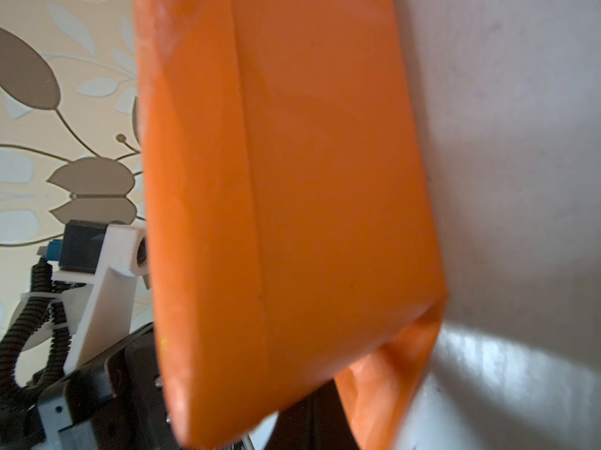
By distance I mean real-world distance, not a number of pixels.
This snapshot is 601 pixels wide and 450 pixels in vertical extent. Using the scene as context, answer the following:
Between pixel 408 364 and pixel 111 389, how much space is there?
0.575 ft

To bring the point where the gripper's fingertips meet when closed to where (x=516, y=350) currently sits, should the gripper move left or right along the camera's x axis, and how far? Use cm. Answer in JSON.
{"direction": "right", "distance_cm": 5.4}

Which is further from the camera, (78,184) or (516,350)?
(78,184)

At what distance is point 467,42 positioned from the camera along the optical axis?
64 millimetres

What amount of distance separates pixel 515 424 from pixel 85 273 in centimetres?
24.7

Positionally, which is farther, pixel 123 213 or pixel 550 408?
pixel 123 213

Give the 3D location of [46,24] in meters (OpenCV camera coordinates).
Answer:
(-0.490, -0.360, 0.498)

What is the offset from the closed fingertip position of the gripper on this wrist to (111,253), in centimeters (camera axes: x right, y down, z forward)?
(-14.5, -2.9, 9.8)

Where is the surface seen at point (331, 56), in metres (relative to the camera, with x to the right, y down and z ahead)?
(0.008, -0.040, 0.063)

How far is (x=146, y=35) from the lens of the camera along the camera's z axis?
0.053 metres

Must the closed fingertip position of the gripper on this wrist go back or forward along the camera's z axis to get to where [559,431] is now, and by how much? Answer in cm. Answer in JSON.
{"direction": "back", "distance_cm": 3.7}

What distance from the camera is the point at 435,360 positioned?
8.8 centimetres

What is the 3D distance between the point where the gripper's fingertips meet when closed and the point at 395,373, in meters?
0.033

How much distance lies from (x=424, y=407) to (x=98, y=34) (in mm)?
779

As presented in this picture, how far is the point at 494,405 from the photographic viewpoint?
0.072m

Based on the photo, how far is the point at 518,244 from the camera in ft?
0.200

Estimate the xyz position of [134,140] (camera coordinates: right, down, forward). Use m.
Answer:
(-0.377, -0.180, 0.583)

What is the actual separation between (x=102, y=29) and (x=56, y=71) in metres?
0.124

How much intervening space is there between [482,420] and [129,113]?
724mm

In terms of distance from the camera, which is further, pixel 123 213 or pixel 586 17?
pixel 123 213

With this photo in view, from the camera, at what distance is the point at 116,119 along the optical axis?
56.4 cm

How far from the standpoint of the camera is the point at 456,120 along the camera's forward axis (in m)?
0.067

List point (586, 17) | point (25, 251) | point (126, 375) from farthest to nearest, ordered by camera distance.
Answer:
point (25, 251) → point (126, 375) → point (586, 17)

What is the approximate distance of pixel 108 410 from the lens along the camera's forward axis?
16.1 cm

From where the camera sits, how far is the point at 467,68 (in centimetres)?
6.4

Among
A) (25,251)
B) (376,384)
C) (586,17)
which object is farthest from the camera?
(25,251)

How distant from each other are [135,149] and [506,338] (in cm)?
70.1
